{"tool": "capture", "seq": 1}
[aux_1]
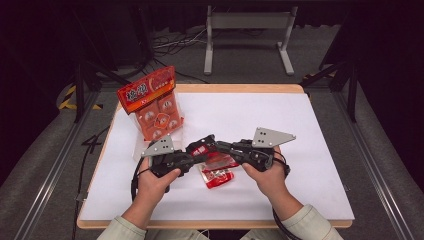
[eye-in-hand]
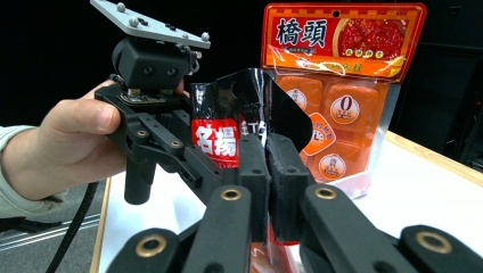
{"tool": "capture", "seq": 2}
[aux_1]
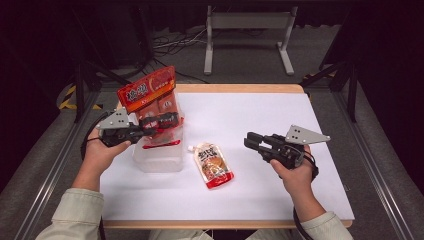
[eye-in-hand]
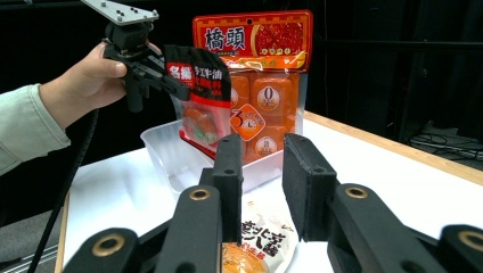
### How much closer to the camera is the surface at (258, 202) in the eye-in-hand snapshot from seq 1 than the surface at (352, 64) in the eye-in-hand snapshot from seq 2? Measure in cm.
143.6 cm

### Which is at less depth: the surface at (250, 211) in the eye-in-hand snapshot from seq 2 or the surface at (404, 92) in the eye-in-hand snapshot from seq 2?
the surface at (250, 211) in the eye-in-hand snapshot from seq 2

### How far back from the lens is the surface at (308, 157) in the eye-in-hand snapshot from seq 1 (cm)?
35.0 cm

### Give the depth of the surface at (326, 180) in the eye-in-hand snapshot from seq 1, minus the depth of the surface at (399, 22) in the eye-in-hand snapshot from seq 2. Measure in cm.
-93.4 cm

